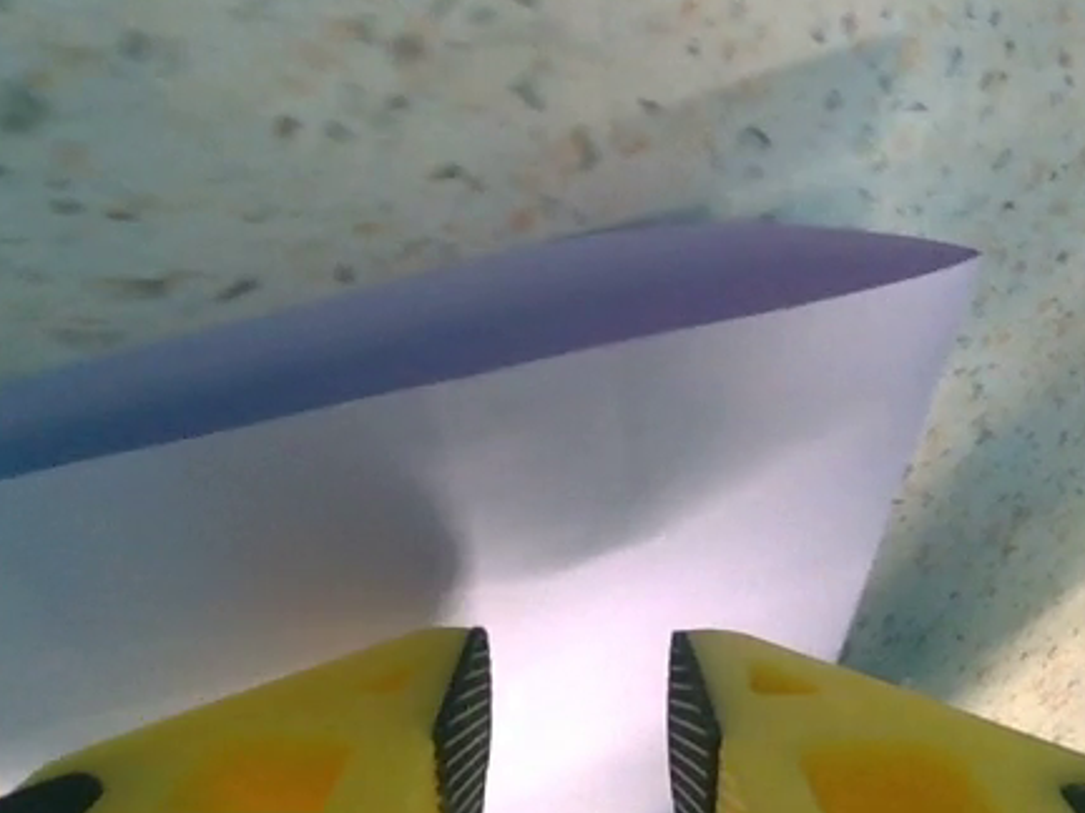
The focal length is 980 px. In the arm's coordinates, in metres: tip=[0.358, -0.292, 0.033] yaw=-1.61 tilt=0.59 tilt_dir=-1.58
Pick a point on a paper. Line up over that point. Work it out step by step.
Paper: at (679, 457)
Spot straight below the gripper: (504, 590)
Offset right in the image ≈ 0.021 m
Offset up in the image ≈ 0.011 m
Image right, in the arm's axes = (cos(yaw), sin(yaw)) = (cos(-1.61), sin(-1.61)) = (-0.039, -0.999)
Image up, in the arm's axes = (-sin(yaw), cos(yaw)) = (0.999, -0.039)
Move = offset right × image right + offset up × image up = 0.021 × (-0.039, -0.999) + 0.011 × (0.999, -0.039) = (0.010, -0.021) m
New position = tip + move = (0.358, -0.292) + (0.010, -0.021) = (0.368, -0.313) m
Length of the move = √(0.010² + (-0.021)²) = 0.023 m
Lined up before moving (within 0.02 m)? 0.023 ≥ 0.02, so no
